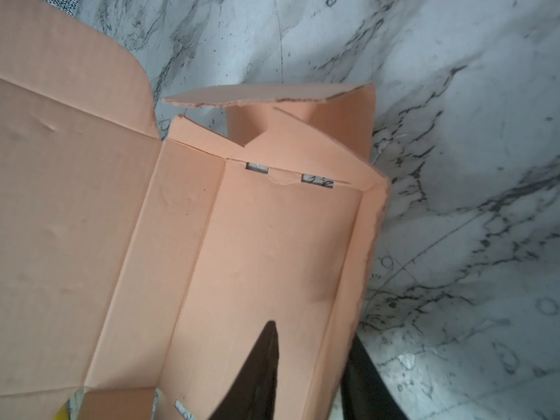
Compared with the fingertips, the paper box located at (x=256, y=236) sits off to the side by 3.2 centimetres left.
In image space, the end effector points at the paper box located at (x=256, y=236) after moving up.
Measured along the approach axis, the fingertips are short of the paper box located at (x=256, y=236) by 4.9 centimetres.
